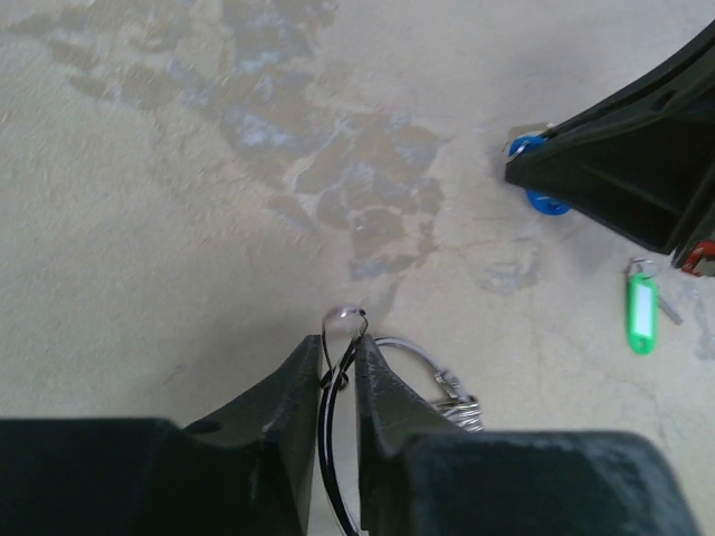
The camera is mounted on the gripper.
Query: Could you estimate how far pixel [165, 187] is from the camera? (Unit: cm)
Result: 15.8
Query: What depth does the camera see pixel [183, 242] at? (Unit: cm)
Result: 15.6
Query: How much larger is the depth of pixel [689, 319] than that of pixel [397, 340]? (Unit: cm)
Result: 9.5
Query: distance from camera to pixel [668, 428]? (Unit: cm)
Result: 24.3
